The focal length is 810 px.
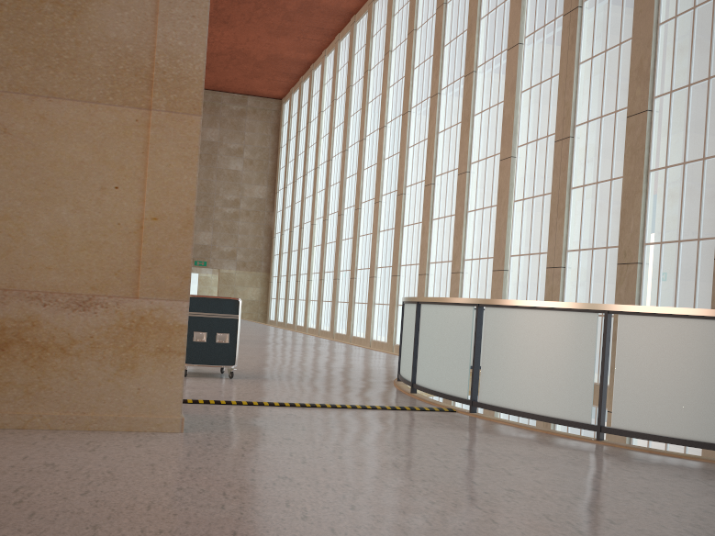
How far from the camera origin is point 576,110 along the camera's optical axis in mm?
22020

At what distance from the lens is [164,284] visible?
890cm

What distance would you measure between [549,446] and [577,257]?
1239 cm

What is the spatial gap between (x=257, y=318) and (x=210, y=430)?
54.6 meters

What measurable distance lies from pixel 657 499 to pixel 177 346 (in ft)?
16.8

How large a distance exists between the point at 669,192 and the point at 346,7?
2943cm

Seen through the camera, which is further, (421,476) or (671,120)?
(671,120)

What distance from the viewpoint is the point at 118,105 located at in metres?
8.85

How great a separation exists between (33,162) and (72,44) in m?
1.34

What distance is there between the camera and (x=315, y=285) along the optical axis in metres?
49.4

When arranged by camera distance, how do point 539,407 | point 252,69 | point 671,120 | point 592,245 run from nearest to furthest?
point 539,407 < point 671,120 < point 592,245 < point 252,69

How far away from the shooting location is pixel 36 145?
8606 mm

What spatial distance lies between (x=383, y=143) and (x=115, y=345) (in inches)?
1187

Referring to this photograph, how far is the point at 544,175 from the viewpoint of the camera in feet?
76.7

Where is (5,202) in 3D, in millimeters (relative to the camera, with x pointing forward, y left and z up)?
(8495, 3696, 686)

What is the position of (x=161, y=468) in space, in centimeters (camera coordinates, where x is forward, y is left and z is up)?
(699, 171, -175)

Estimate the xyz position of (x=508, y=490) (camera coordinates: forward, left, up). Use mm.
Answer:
(7078, -1321, -1955)

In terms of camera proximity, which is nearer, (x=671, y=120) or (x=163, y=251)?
(x=163, y=251)

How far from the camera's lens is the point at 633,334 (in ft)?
33.3

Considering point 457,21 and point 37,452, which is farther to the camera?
point 457,21

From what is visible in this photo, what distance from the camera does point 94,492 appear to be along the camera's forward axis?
236 inches

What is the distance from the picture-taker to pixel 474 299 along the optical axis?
1245cm

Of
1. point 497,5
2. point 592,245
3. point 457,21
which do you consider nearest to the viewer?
point 592,245
